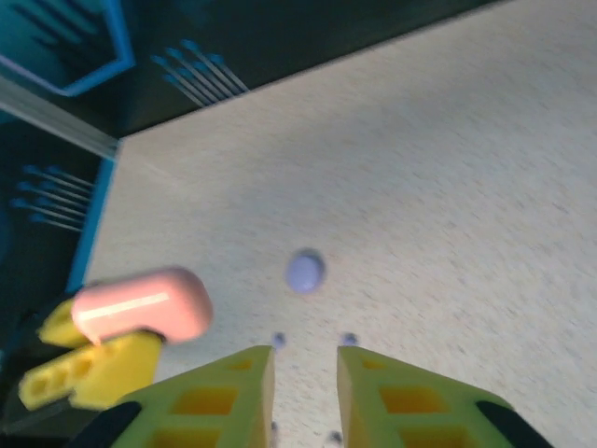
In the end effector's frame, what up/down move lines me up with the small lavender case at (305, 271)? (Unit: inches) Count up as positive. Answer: -6.9
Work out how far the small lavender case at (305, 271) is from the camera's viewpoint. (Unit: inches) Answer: 17.7
